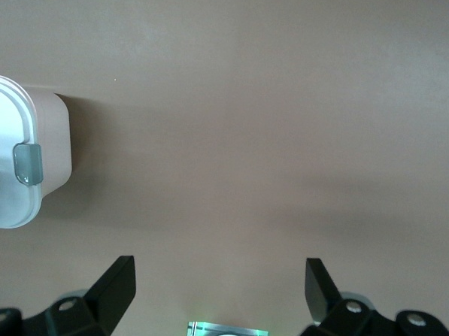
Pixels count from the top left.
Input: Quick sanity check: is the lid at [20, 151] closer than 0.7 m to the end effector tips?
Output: yes
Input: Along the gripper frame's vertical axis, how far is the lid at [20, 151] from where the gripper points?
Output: up: 0.041 m
